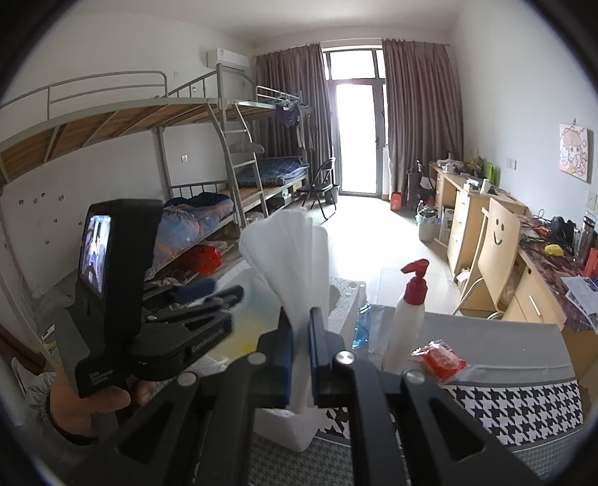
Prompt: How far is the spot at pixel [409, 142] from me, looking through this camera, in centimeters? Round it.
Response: 282 cm

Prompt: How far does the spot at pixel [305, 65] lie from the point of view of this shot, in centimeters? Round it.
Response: 275 cm

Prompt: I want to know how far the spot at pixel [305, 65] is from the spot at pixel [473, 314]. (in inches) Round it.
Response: 155 in

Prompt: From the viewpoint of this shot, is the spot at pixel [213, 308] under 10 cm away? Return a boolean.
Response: False

